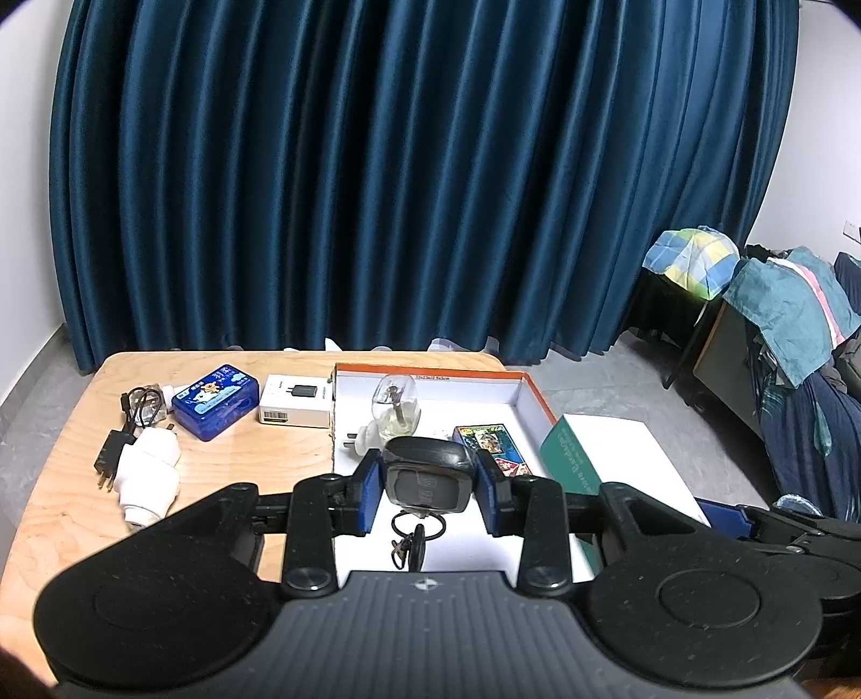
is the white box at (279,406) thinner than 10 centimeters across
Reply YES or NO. YES
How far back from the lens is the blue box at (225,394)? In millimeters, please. Looks like 355 millimeters.
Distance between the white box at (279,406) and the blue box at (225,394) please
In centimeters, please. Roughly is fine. Estimated: 6 centimeters.
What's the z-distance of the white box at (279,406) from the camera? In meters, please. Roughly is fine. It's 0.37 meters away.
